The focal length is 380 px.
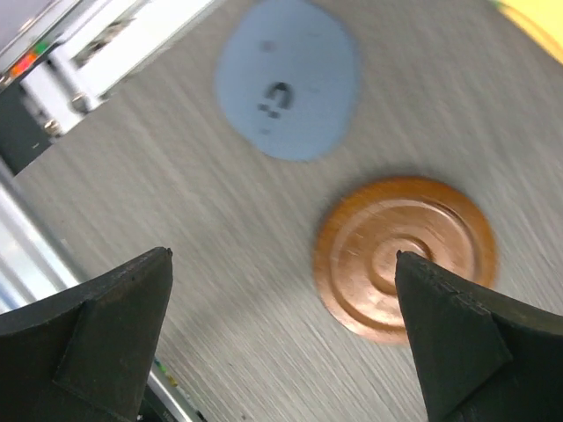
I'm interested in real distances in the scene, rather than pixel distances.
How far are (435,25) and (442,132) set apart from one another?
0.057 metres

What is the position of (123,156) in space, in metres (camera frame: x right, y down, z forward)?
(-0.102, -0.036, 0.248)

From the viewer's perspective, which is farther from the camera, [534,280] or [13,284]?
[13,284]

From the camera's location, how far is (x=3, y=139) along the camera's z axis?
277 mm

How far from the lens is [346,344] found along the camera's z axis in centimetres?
26.0

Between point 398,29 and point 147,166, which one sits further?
point 147,166

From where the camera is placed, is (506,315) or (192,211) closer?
(506,315)

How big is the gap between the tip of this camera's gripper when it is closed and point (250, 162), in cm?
10.1

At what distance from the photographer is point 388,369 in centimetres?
26.0

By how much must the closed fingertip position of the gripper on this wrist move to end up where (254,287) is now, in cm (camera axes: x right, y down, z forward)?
(-1.9, 3.4, 11.0)

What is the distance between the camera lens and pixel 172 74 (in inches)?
8.99

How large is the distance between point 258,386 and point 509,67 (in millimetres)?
262

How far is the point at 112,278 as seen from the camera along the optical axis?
10.9 centimetres

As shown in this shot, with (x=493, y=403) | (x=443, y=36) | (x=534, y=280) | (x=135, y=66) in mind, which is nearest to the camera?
(x=493, y=403)

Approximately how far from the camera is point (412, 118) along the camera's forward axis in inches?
8.45

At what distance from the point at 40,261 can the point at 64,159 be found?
0.081m

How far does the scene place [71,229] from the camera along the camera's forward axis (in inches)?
10.57

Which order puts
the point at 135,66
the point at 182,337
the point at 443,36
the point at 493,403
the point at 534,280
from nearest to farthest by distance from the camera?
the point at 493,403, the point at 443,36, the point at 534,280, the point at 135,66, the point at 182,337

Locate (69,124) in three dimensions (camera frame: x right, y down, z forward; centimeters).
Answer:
(-14.8, -6.0, 26.7)

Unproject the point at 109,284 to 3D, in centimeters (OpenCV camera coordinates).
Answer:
(-4.7, 2.0, 10.5)

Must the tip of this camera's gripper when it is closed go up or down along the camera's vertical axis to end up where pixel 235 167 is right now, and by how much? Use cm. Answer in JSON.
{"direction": "up", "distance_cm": 4.6}

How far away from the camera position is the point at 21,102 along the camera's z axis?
10.56 inches

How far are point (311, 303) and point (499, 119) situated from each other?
0.159 metres

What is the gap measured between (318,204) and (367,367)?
12.1 centimetres

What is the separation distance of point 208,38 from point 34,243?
0.627ft

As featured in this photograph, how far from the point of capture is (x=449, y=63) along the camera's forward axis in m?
0.204

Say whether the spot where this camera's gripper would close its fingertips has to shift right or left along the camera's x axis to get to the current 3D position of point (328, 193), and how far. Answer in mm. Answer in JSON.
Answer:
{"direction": "right", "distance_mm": 28}
